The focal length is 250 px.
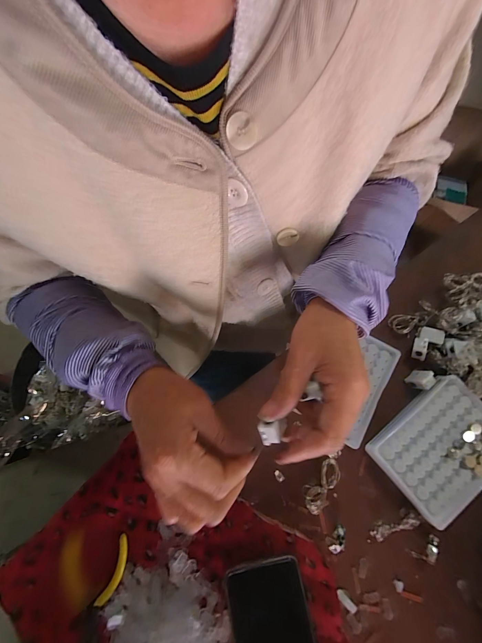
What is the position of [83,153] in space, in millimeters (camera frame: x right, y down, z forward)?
(-101, -108, 163)

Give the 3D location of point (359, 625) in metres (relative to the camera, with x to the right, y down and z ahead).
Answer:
(0.122, 0.311, 0.259)

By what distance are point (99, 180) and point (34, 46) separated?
6.3 centimetres

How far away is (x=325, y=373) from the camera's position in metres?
0.198

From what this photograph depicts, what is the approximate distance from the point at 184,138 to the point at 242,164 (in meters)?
0.047

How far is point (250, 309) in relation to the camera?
0.340 meters

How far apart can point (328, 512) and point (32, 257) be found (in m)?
0.409

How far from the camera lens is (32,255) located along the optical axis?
0.246 metres

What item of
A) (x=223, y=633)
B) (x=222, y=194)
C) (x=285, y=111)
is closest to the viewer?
(x=285, y=111)

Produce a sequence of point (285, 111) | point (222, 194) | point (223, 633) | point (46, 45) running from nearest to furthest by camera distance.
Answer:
point (46, 45), point (285, 111), point (222, 194), point (223, 633)

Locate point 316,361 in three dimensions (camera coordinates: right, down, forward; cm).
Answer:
(6.1, 3.2, 20.6)

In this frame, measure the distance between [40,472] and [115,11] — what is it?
540 millimetres

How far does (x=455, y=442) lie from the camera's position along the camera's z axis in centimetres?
27.3

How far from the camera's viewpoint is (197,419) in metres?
0.212

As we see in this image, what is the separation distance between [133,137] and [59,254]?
4.51 inches

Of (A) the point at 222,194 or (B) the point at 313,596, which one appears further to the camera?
(B) the point at 313,596

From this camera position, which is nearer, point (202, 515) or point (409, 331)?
point (202, 515)

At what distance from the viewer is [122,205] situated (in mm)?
189

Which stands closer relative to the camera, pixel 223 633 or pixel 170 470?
pixel 170 470

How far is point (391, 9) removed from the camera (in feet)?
0.493

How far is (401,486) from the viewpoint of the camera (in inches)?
10.55

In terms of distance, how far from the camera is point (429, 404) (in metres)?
0.284

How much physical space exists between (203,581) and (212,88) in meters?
0.438
